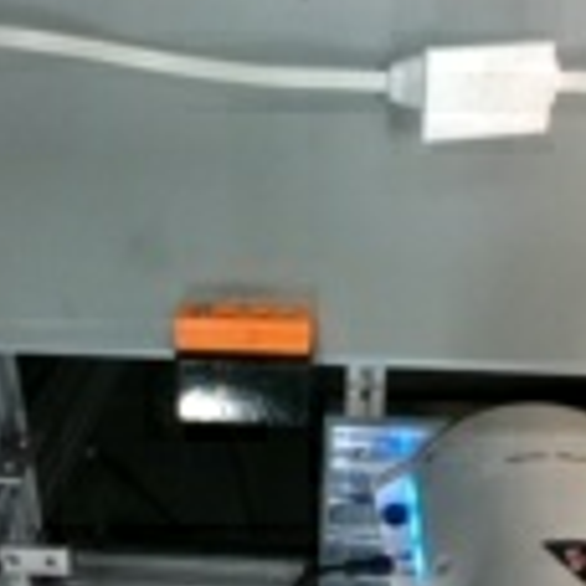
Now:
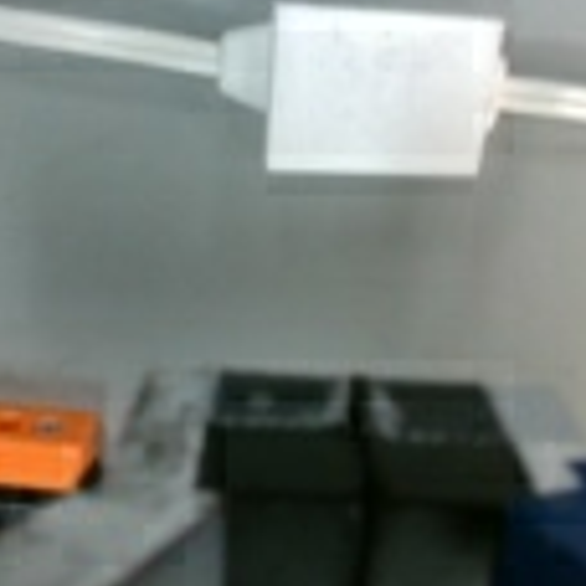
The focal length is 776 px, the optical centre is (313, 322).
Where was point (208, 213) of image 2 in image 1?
[379, 173]
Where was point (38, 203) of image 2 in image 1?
[279, 177]
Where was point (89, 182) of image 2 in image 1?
[309, 162]
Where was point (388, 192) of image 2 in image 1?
[490, 148]
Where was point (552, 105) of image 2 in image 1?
out of view
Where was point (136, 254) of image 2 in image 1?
[336, 203]
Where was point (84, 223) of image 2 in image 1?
[305, 187]
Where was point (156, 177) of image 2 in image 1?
[348, 154]
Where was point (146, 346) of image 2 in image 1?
[342, 262]
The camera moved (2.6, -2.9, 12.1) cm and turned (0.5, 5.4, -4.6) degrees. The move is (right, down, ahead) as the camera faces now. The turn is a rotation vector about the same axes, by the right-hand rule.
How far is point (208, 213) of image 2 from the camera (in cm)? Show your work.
In image 1: (379, 173)
Lens distortion: small
With the camera's turn undone = (379, 173) rotated by (-0.5, -5.4, 4.6) degrees = (317, 183)
Shift in x = 317 - 208 = 109 px
Pixels from centre = 317 - 313 = 4 px
Depth = (focal length * move right - pixels from centre * move ahead) / shift = (776 * 2.6 - 4 * 12.1) / 109 = (2017.6 - 48.4) / 109 = 1969.2 / 109 = 18.1 cm
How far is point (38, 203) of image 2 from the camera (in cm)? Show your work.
In image 1: (279, 177)
Lens distortion: small
With the camera's turn undone = (279, 177) rotated by (-0.5, -5.4, 4.6) degrees = (217, 178)
Shift in x = 217 - 38 = 179 px
Pixels from centre = 217 - 313 = -96 px
Depth = (focal length * move right - pixels from centre * move ahead) / shift = (776 * 2.6 - (-96) * 12.1) / 179 = (2017.6 - (-1161.6)) / 179 = 3179.2 / 179 = 17.8 cm
